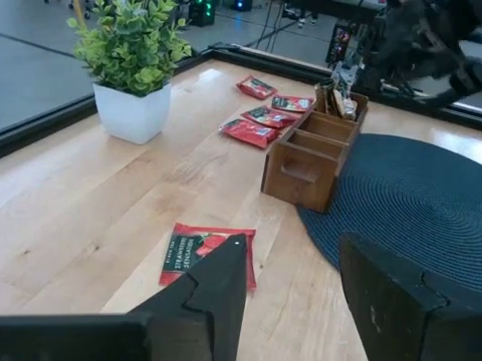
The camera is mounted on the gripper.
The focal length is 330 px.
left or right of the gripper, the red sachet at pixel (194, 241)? left
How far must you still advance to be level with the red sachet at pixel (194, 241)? roughly 6.3 inches
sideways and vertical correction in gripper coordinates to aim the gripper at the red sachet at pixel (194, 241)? 2.8 inches left; 3.7 inches down
